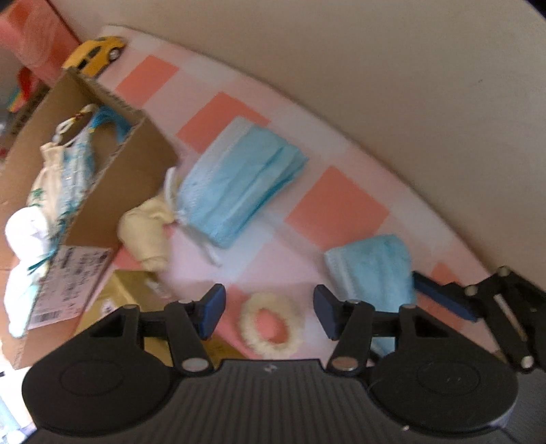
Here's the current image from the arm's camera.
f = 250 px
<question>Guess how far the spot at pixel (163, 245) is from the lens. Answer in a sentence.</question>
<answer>The camera is separated from the spot at pixel (163, 245) by 166 millimetres.</answer>
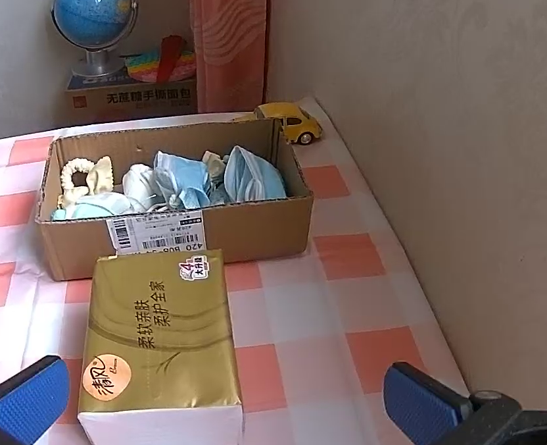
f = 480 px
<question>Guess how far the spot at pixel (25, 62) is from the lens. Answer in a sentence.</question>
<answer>The camera is separated from the spot at pixel (25, 62) by 1270 millimetres.</answer>
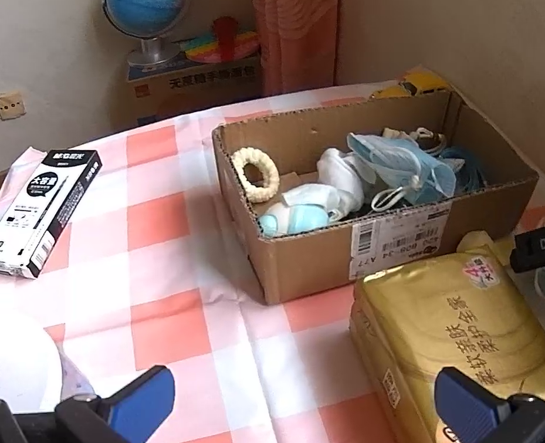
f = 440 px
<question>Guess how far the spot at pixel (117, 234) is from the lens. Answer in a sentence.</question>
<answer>The camera is separated from the spot at pixel (117, 234) by 378 millimetres.</answer>
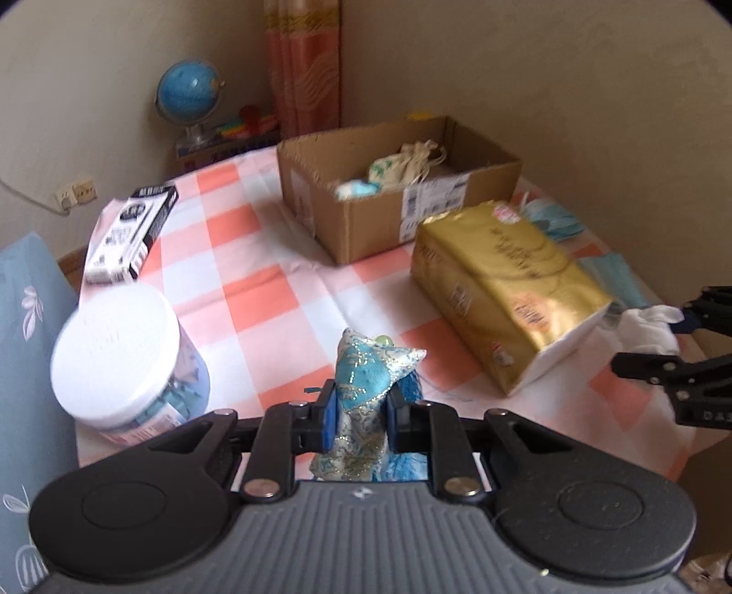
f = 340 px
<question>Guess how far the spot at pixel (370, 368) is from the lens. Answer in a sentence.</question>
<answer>The camera is separated from the spot at pixel (370, 368) by 138 millimetres.</answer>
